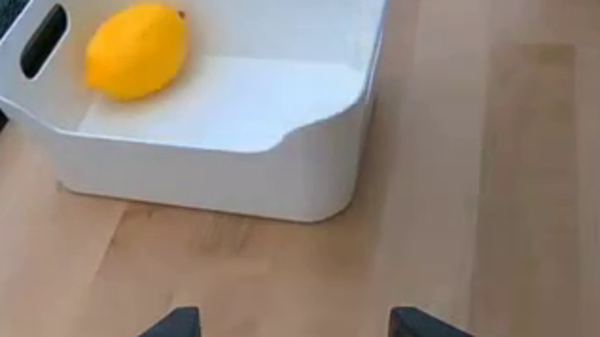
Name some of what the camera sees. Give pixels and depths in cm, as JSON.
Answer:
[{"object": "white basket", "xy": [334, 139], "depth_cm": 27.7}, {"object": "yellow fruit", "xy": [135, 48], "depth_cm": 36.4}]

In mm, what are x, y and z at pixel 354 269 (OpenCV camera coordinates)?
(26, 50, 302)

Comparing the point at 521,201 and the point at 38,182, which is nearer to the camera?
the point at 521,201

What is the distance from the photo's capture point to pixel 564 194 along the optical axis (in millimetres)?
323

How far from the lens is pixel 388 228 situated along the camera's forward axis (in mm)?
317

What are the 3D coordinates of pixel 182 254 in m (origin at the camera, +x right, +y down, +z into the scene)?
(-0.062, 0.045, 0.316)

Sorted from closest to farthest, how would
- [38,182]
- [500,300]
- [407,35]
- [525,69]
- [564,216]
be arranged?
[500,300] < [564,216] < [38,182] < [525,69] < [407,35]

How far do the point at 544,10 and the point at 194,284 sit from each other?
0.287 m

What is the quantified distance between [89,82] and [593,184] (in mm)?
291

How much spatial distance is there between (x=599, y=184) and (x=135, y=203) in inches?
9.64

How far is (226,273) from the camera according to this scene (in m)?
0.306

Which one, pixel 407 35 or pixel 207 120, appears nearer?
pixel 207 120

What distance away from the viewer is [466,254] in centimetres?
30.3

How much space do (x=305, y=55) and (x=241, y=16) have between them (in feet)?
0.154

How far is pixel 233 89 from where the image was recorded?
392 mm

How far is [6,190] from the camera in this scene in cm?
35.7

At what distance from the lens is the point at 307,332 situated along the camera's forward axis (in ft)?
0.924

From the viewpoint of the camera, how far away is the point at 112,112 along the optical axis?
38.9 cm
